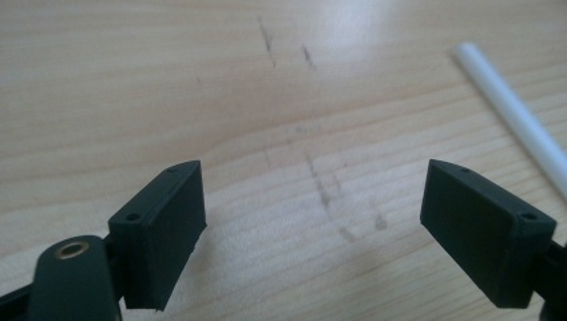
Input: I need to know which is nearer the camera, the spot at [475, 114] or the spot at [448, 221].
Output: the spot at [448, 221]
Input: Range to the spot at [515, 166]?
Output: 5.9in
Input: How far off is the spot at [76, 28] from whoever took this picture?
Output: 6.4in
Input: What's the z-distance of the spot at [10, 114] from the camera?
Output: 5.3in
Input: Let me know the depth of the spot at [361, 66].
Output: 6.8in
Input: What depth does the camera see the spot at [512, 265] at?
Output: 2.6in
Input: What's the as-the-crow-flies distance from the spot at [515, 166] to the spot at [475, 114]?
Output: 1.4in
